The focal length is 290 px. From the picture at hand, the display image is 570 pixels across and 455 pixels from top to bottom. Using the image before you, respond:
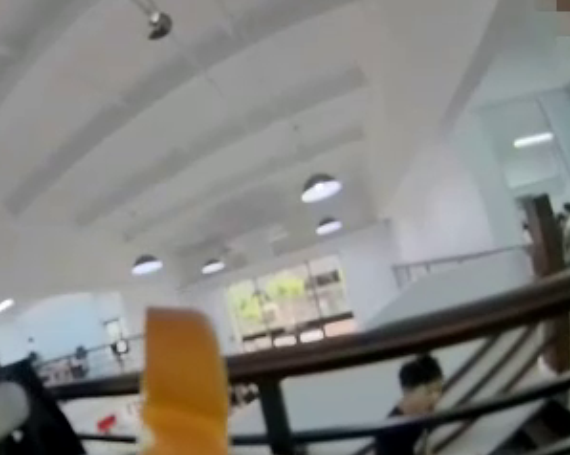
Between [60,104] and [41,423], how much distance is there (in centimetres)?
326.3

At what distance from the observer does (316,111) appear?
171.47 inches

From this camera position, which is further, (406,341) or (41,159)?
(41,159)

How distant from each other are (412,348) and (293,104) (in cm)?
419.3

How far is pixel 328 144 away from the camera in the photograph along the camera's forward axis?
17.416 feet

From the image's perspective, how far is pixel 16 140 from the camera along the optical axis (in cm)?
245.1

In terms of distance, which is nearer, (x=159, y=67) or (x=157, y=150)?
(x=159, y=67)

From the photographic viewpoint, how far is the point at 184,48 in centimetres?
272.6

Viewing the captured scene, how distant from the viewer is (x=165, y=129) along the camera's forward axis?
3.70 metres

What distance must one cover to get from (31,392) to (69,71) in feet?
9.74

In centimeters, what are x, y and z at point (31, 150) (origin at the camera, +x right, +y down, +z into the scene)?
(-292.1, -119.7, 272.2)

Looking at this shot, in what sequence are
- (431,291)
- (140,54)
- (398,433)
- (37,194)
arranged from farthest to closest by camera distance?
(37,194) > (140,54) > (431,291) > (398,433)

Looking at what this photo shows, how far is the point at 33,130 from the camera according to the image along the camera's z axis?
2517mm

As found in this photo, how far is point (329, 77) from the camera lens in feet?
13.13

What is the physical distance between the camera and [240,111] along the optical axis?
4.04 meters

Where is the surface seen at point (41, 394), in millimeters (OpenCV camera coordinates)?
(-671, 453, 516)

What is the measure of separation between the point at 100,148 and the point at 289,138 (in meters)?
2.83

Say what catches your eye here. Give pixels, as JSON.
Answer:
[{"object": "bread", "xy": [186, 387]}]
